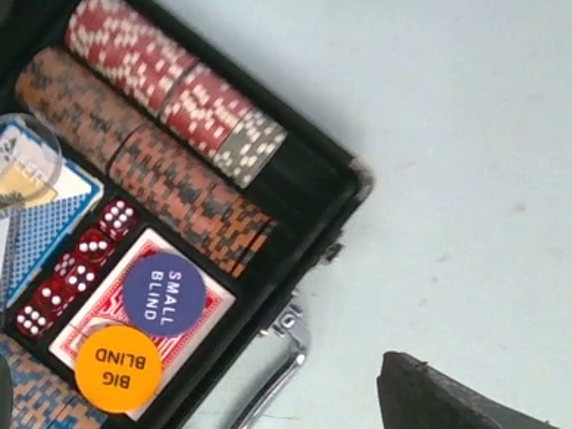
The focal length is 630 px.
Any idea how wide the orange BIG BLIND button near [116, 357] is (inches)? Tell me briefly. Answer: Probably around 2 in.
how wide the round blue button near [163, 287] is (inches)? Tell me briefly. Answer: Looks like 2 in.
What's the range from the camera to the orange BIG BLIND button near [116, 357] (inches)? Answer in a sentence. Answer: The camera is 14 in from the orange BIG BLIND button near [116, 357].
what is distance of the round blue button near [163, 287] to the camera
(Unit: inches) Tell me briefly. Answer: About 14 in.
